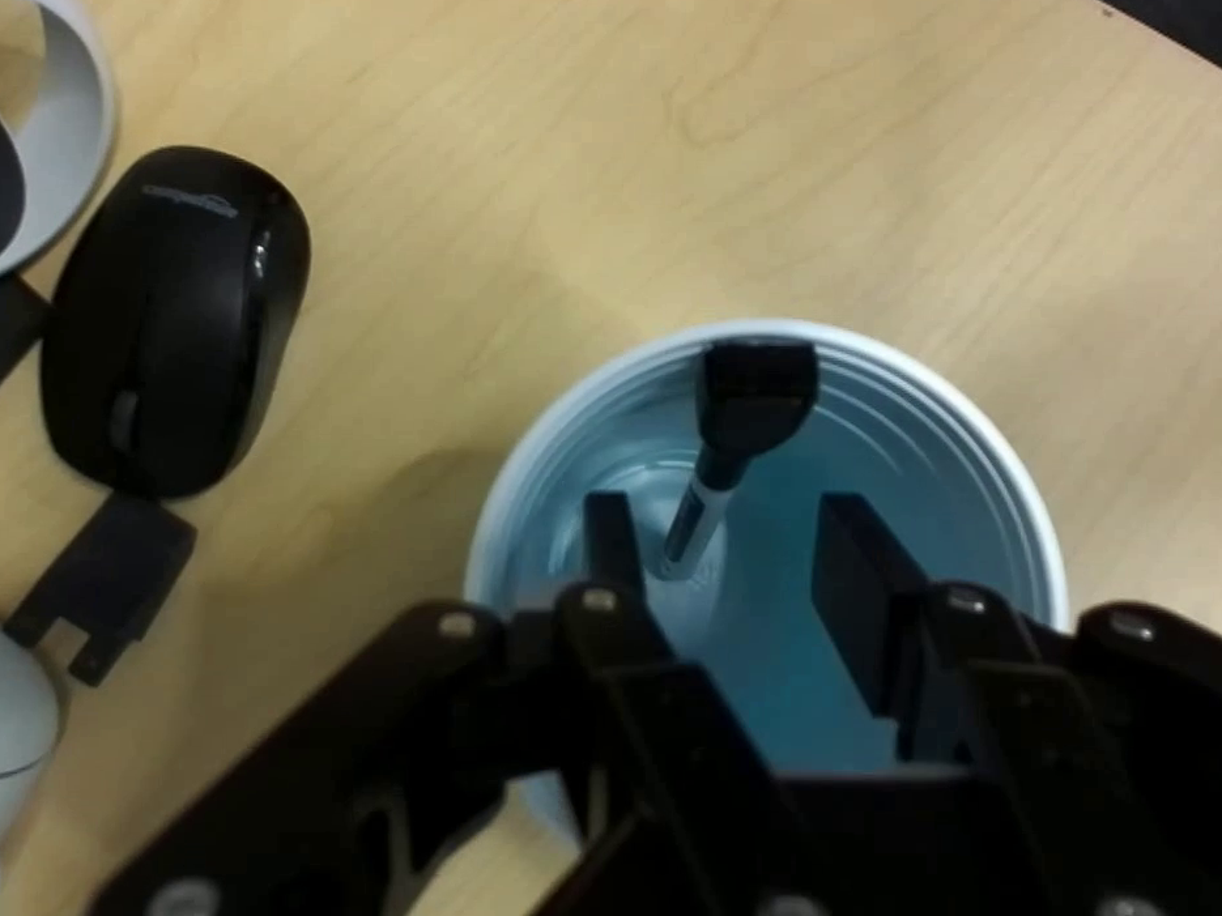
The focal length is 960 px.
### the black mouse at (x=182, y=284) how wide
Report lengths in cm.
6.0

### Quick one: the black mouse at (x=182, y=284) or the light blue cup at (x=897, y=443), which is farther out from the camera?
black mouse

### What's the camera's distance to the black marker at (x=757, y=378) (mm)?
155

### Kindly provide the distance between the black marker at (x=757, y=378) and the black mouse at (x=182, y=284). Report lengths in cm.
16.2

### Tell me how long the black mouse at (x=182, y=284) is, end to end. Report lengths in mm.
94

